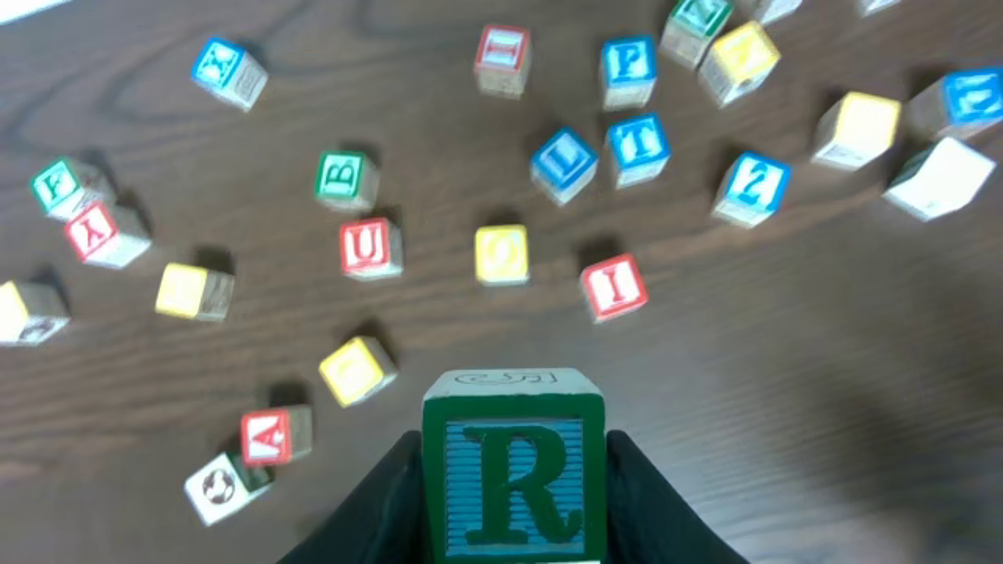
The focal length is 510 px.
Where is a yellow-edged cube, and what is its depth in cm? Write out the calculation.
Pixel: (854, 138)
Opposite edges: (847, 168), (866, 94)
Span in the image = √((866 − 847)² + (168 − 94)²) = 76 px
Actual span ≈ 4.4 cm
Depth = focal length × actual span ÷ span in the image = 510 × 4.4 ÷ 76 = 29.5 cm
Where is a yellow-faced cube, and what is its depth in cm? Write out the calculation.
Pixel: (503, 248)
Opposite edges: (502, 226), (502, 284)
Span in the image = 284 − 226 = 58 px
Actual span ≈ 3.5 cm
Depth = focal length × actual span ÷ span in the image = 510 × 3.5 ÷ 58 = 30.8 cm
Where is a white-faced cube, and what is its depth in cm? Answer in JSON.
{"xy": [937, 182], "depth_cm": 28.6}
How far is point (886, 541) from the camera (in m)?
0.29
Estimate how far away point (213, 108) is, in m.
0.37
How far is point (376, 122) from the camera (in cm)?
35.7
